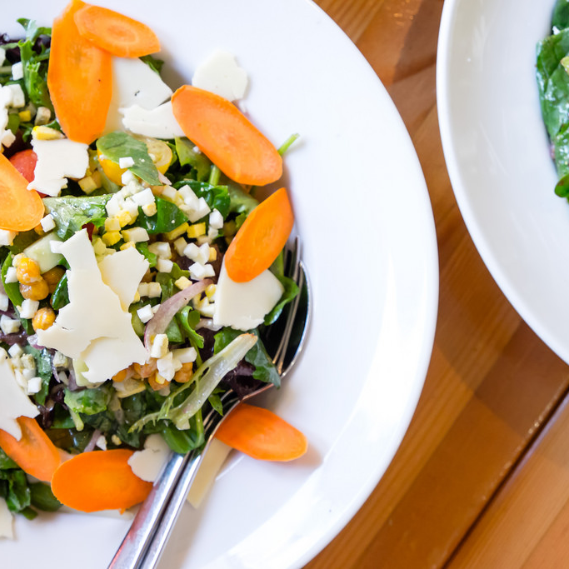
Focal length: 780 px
How long is the sliced red onion at [172, 310] from one end to the other, in mm? Format: JSON
Answer:
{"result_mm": 34}
Depth to the sliced red onion at [172, 310], please. Answer in mm. Format: JSON
Answer:
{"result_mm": 296}
